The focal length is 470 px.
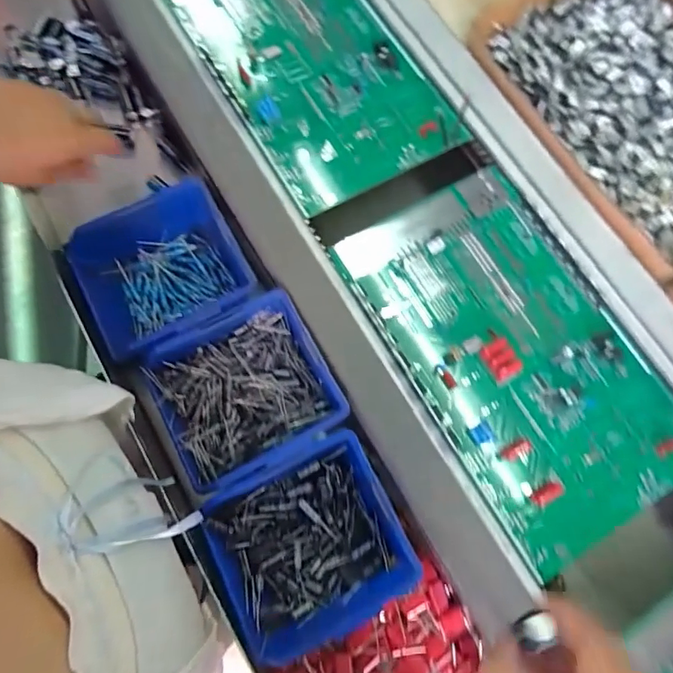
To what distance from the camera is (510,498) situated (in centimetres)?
36.1

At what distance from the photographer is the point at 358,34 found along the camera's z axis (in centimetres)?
48.9

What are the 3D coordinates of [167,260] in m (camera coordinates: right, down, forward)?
(-0.159, -0.072, 0.443)

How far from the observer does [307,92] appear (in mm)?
466

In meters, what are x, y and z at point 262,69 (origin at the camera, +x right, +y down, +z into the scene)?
(-0.075, -0.271, 0.479)

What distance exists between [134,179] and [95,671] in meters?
0.438

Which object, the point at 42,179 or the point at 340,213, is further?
the point at 340,213

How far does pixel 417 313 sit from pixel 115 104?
1.323 feet

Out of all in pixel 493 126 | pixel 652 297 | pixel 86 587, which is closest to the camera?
pixel 86 587

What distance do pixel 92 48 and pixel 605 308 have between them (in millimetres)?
589

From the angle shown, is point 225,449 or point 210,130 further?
point 210,130

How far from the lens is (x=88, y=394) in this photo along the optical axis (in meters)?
0.320

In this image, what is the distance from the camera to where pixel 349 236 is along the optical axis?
42.3 cm

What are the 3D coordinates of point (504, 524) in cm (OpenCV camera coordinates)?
(12.6, 14.1, 35.3)

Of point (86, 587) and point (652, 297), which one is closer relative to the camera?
point (86, 587)

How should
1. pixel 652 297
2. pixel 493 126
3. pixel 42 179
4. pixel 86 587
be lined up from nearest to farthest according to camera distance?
pixel 86 587
pixel 42 179
pixel 652 297
pixel 493 126

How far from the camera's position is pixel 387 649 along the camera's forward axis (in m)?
0.363

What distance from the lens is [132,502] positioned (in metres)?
0.289

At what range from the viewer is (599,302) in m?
0.408

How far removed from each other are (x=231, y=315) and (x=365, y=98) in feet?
0.854

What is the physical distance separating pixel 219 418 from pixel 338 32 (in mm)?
409

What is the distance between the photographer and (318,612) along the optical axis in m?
0.338
